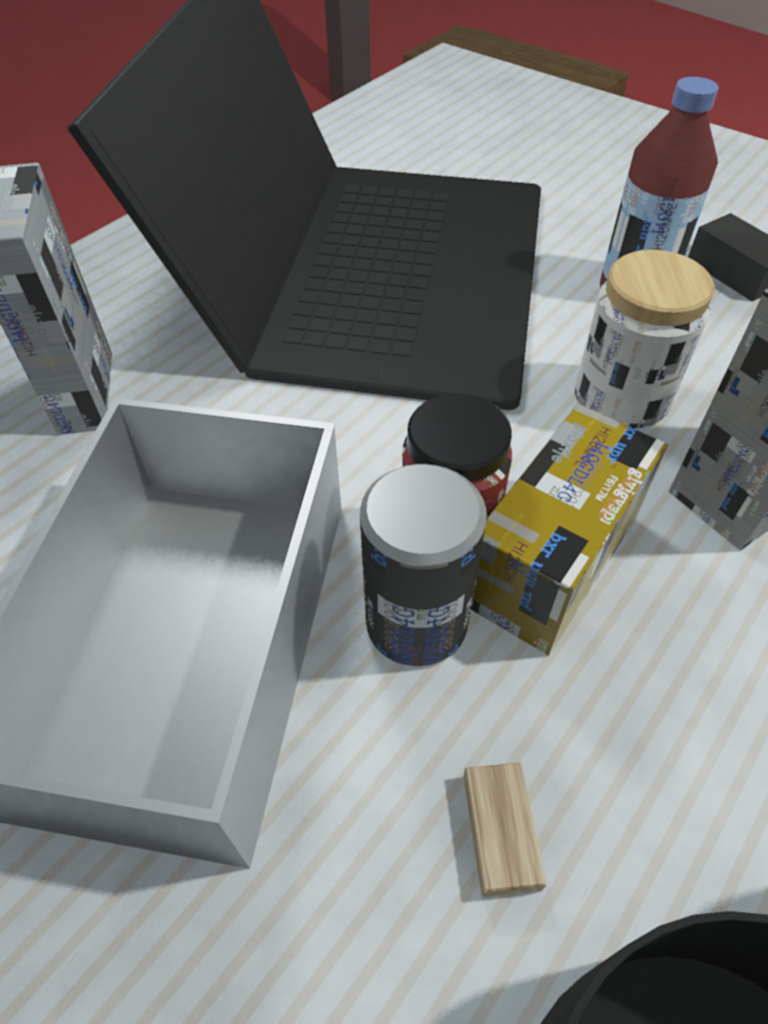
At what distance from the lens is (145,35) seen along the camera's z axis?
310.3cm

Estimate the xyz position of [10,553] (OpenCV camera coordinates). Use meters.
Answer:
(-0.261, 0.029, 0.510)

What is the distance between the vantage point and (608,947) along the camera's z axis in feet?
1.190

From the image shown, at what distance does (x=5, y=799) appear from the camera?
0.350 metres

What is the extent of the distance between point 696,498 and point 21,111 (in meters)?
3.034

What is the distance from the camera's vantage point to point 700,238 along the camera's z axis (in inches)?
27.28

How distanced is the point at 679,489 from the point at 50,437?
0.481 metres

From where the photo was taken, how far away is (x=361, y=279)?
68.0 centimetres

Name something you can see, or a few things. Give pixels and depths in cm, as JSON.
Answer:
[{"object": "bin", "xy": [166, 629], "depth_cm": 46.9}, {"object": "block", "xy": [503, 830], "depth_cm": 38.1}]

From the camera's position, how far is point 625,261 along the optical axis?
0.519m

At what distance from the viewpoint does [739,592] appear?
486 mm

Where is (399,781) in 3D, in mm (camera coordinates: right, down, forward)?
(9, 152, 413)

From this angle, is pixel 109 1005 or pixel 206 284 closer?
pixel 109 1005

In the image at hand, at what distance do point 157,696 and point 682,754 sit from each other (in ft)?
1.019

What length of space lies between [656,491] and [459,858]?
0.976 ft

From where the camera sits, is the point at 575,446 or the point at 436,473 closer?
the point at 436,473

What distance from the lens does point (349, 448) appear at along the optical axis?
0.568m

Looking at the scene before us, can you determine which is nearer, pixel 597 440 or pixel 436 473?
pixel 436 473
